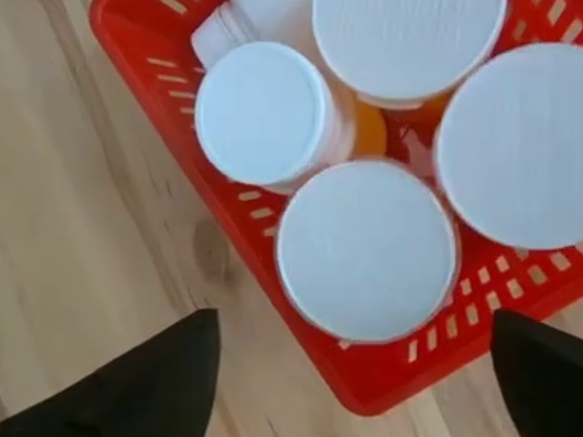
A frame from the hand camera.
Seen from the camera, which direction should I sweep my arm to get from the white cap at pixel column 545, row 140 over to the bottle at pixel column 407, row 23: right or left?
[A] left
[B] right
[A] left
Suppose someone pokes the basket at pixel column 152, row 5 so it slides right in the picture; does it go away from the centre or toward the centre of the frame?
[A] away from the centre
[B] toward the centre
[B] toward the centre
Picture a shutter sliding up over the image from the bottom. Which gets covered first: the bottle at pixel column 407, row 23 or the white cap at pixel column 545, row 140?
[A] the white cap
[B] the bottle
[A] the white cap
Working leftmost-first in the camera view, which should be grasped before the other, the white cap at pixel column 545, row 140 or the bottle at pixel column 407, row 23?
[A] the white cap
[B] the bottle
[B] the bottle
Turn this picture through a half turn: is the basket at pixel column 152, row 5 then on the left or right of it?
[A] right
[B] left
[A] right
